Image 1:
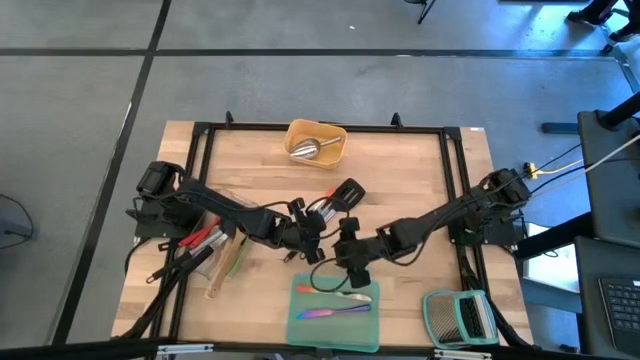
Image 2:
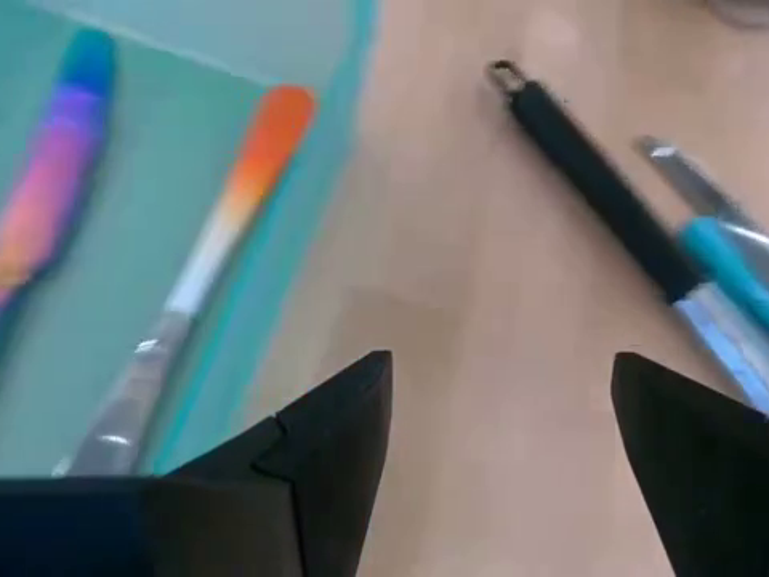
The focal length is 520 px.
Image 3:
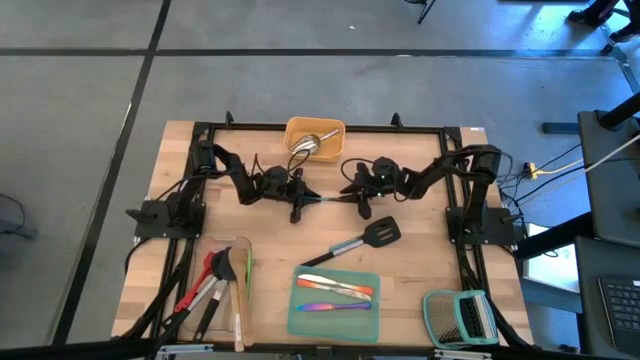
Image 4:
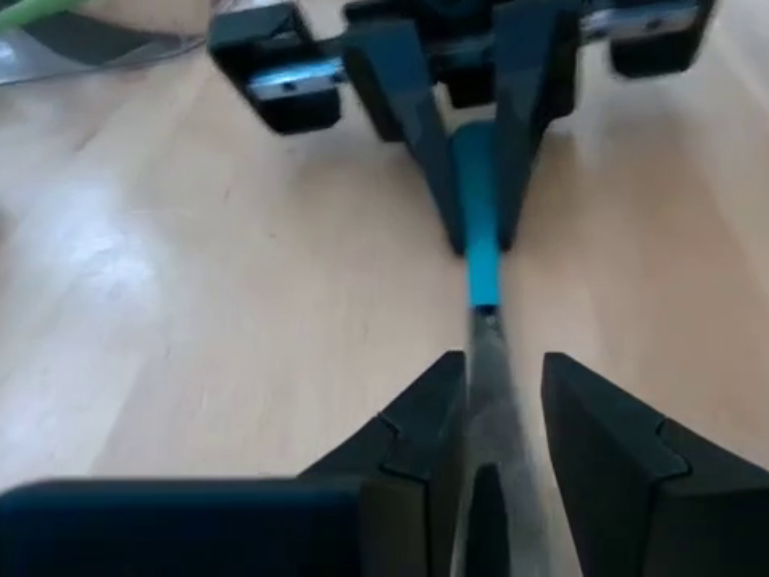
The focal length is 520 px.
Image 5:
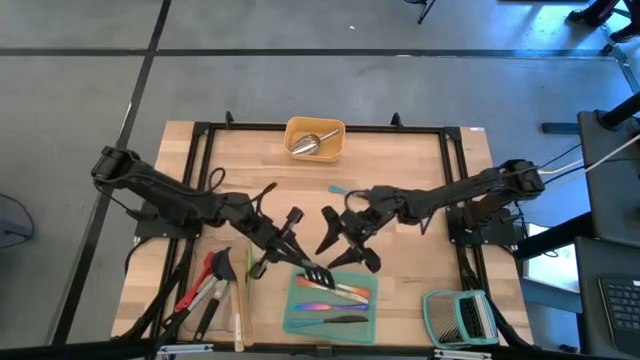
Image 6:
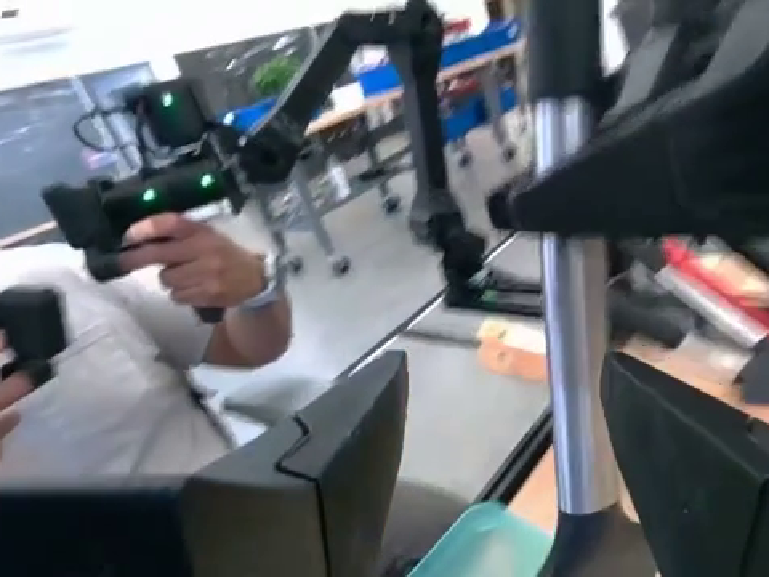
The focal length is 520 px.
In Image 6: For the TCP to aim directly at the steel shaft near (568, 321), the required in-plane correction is 17 mm right and 2 mm up.
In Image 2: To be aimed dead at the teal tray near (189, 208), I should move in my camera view up.
